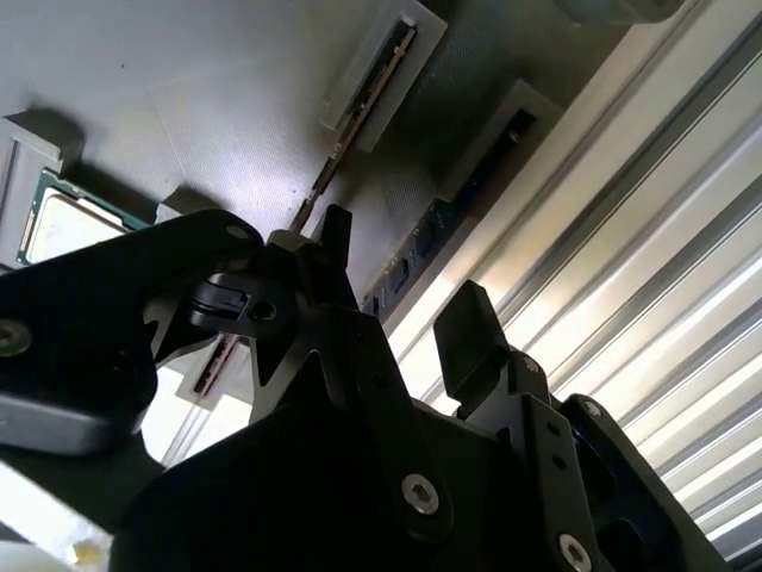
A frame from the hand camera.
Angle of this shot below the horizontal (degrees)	61
